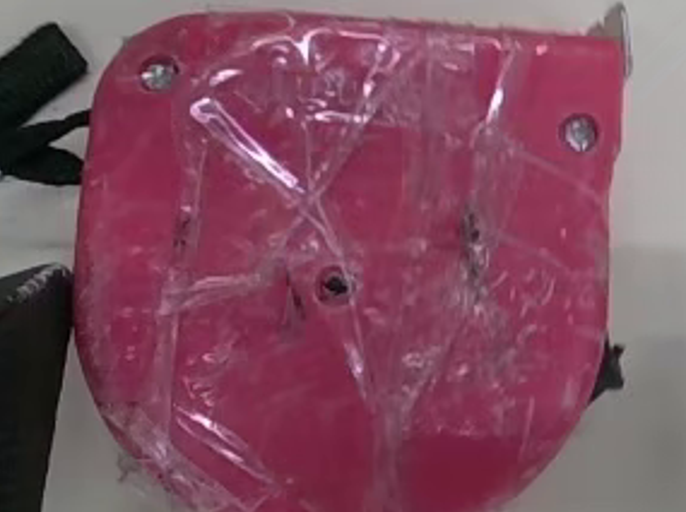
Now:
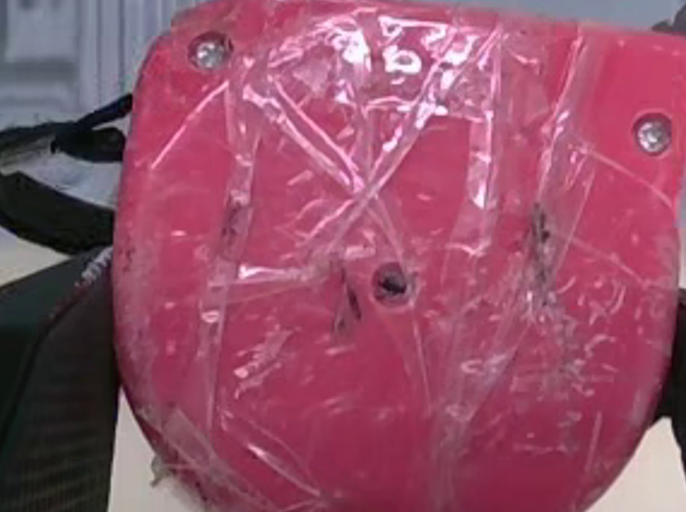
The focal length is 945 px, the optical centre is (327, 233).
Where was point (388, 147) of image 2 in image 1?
moved
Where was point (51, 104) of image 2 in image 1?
out of view
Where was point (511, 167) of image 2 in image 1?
moved
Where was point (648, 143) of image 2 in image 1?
moved
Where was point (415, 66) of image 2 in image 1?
moved
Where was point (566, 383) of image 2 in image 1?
moved
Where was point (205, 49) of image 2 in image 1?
moved
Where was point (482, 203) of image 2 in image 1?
moved
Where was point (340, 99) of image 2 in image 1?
moved
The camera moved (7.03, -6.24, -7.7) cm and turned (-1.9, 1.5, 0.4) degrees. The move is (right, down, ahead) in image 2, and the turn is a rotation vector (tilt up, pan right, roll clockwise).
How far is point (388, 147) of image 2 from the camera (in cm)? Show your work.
Match in image 1: it moved, so can't triangulate
Estimated depth ≈ 9.3 cm
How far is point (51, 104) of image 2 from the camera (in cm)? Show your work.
Match in image 1: out of view, so can't triangulate
Estimated depth ≈ 18.7 cm
